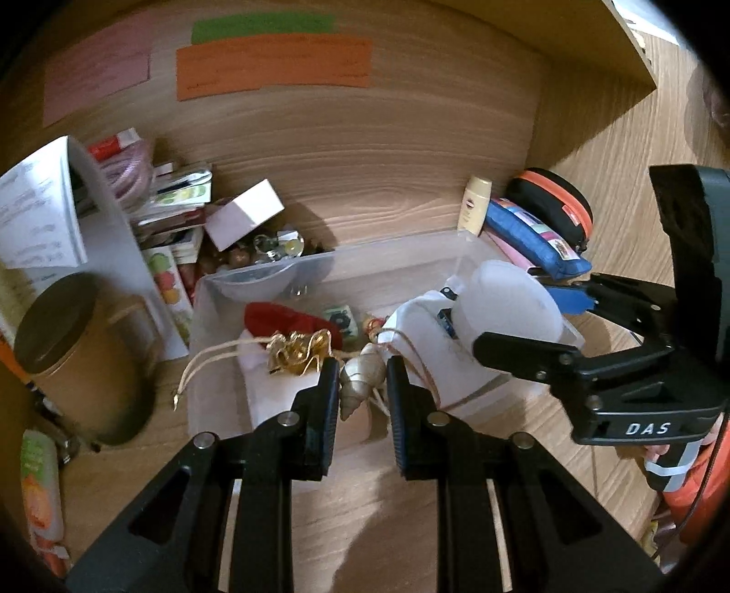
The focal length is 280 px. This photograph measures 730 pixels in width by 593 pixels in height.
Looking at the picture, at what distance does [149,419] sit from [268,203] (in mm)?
216

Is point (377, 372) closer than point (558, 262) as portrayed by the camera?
Yes

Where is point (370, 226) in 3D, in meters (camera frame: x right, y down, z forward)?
(0.008, -0.093, 0.371)

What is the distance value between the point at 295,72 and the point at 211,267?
213mm

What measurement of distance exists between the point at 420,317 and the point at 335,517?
0.152 metres

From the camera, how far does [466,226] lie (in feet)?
1.311

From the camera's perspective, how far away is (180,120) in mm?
192

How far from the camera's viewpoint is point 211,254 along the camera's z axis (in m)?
0.232

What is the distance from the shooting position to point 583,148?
0.945 feet

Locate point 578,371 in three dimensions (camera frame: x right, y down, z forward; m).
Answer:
(0.084, 0.030, 0.084)

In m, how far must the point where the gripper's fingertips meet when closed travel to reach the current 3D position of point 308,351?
0.035

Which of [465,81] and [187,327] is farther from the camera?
[465,81]

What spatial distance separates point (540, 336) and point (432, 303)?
0.346 feet

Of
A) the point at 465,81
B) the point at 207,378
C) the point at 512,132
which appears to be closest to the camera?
the point at 207,378

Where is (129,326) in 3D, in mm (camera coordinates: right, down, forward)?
(-177, 23, 155)

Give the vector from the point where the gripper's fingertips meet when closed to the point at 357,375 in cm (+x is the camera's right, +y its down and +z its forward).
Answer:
(-0.3, -0.1, -1.5)

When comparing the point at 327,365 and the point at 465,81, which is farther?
the point at 465,81

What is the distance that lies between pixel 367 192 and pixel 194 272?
0.744 feet

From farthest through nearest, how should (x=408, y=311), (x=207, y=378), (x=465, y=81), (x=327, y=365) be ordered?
1. (x=465, y=81)
2. (x=408, y=311)
3. (x=207, y=378)
4. (x=327, y=365)

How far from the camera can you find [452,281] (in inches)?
11.65

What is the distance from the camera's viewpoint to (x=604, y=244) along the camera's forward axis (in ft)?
1.010

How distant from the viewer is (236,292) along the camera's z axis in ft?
0.705

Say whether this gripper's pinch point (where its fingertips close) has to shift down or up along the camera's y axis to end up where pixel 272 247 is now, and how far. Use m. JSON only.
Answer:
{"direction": "up", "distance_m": 0.080}

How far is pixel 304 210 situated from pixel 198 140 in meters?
0.151

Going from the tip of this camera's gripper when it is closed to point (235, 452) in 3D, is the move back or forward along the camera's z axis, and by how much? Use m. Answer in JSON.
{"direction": "back", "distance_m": 0.063}

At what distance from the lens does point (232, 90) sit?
19.7 cm

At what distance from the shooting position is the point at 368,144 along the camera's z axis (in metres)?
0.299
